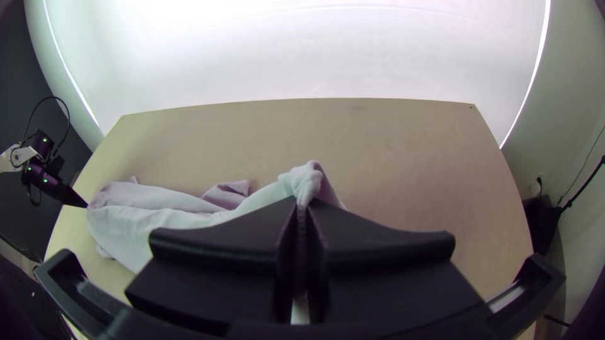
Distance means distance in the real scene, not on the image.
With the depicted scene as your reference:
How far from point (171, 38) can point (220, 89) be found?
211 mm

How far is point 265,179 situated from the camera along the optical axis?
0.353 m

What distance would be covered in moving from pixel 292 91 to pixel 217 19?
258 millimetres

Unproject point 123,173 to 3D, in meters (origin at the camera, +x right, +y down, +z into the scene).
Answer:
(-0.463, 0.078, 0.420)

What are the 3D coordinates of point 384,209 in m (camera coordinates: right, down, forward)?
(0.118, 0.095, 0.283)

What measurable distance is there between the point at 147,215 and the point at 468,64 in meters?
0.719

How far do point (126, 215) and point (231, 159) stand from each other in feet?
0.757

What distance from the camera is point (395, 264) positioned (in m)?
0.037

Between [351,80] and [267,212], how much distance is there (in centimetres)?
45.9

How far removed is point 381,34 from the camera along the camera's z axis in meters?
0.391

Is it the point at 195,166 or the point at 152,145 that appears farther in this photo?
the point at 152,145

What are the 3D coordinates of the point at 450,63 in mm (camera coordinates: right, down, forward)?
(349, -187, 394)

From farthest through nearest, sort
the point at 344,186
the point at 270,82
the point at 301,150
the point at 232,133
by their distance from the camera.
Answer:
the point at 270,82 > the point at 232,133 > the point at 301,150 > the point at 344,186

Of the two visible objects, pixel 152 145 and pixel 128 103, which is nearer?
pixel 152 145

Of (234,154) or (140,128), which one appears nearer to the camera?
(234,154)

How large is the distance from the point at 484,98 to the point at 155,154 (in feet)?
2.868

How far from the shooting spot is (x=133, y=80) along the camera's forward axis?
56.0cm

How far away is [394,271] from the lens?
3.8cm

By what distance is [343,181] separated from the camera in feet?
1.077

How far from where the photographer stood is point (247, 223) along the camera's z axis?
2.40 inches

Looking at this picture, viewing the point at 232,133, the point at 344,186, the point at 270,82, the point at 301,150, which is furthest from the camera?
the point at 270,82

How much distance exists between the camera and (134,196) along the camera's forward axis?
302 mm

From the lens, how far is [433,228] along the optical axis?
0.244 meters
